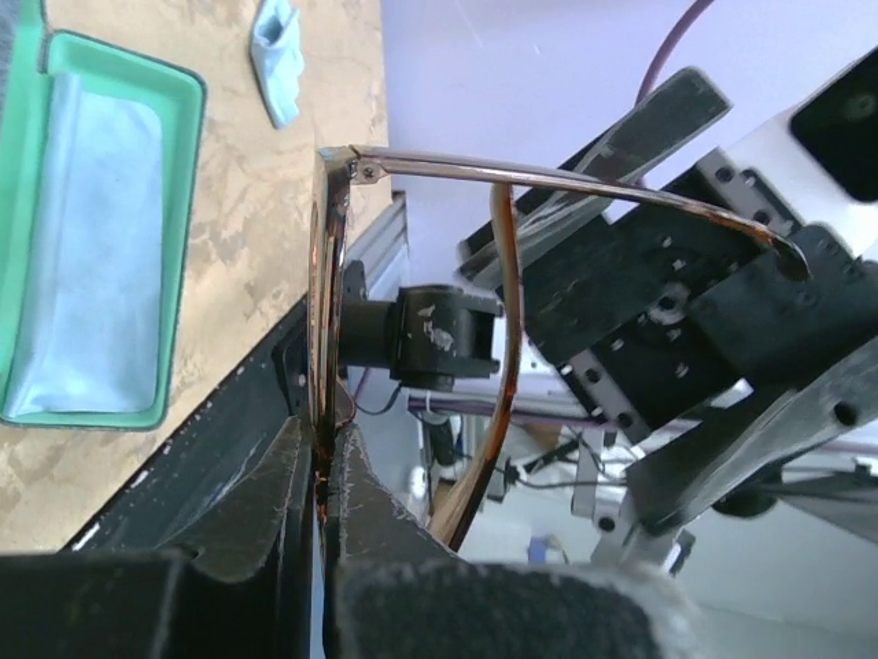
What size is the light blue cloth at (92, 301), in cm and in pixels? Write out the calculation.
Real size ~ 13.7 cm
Edges: (79, 411), (118, 99)
Size in the image = sqrt((118 - 79)**2 + (411 - 99)**2) = 314 px
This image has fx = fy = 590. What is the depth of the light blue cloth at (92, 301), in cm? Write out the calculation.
Distance from the camera = focal length * real size / size in the image = 590 * 13.7 / 314 = 25.7 cm
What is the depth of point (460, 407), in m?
0.855
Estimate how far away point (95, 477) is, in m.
0.295
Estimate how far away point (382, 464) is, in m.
0.772
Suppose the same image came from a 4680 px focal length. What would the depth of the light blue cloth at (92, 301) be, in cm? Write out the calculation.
Distance from the camera = focal length * real size / size in the image = 4680 * 13.7 / 314 = 204.2 cm
